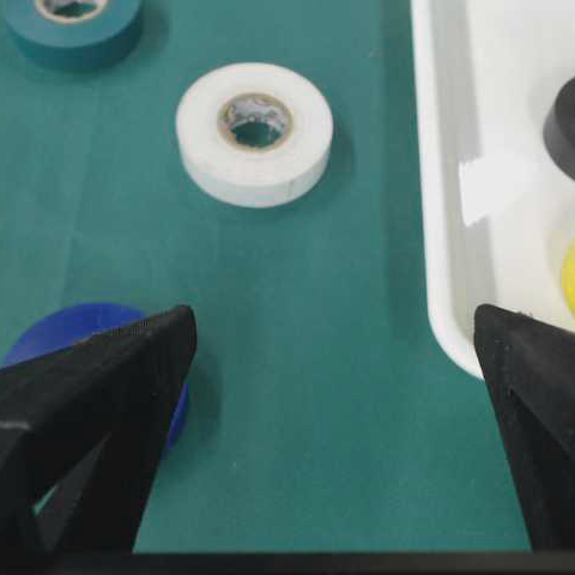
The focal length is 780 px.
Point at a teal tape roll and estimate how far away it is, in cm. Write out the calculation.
Pixel: (65, 35)
Edge pixels: (12, 35), (139, 35)
Size in pixels = 139 - 12 = 127 px
Real size: about 6.2 cm
Depth = focal length * real size / size in pixels = 780 * 6.2 / 127 = 38.1 cm
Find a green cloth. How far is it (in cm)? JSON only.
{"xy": [336, 434], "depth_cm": 32.7}
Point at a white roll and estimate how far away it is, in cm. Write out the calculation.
Pixel: (267, 173)
Edge pixels: (177, 135), (332, 135)
Size in pixels = 332 - 177 = 155 px
Real size: about 7.4 cm
Depth = focal length * real size / size in pixels = 780 * 7.4 / 155 = 37.2 cm
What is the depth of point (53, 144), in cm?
38.0
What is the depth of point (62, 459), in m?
0.099
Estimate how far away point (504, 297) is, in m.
0.364
